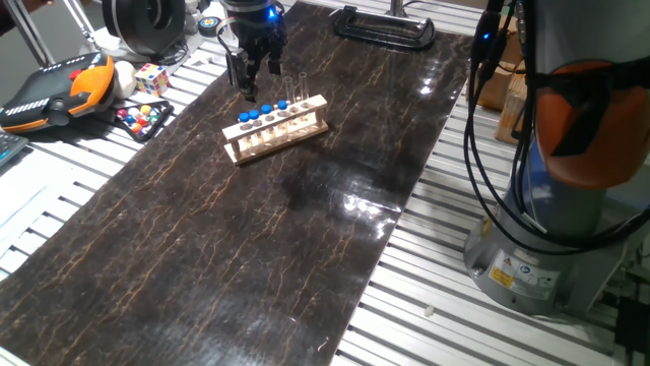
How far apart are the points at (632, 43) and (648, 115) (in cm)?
7.4
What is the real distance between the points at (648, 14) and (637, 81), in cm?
6.0
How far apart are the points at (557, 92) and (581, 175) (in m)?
0.092
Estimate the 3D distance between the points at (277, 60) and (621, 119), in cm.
55.7
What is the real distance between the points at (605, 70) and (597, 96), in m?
0.025
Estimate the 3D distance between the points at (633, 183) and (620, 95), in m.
0.098
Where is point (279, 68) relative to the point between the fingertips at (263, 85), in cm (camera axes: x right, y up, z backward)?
2.8, 3.4, -1.3
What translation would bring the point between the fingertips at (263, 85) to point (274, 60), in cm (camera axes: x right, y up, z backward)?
1.9, 4.7, -0.5
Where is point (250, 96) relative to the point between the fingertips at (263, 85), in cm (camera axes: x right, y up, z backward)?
-1.7, -2.6, 4.2
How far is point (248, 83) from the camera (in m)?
0.768
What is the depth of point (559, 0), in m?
0.447
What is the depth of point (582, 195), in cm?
50.7
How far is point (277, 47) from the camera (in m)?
0.804
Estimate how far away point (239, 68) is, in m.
0.730
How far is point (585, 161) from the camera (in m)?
0.483
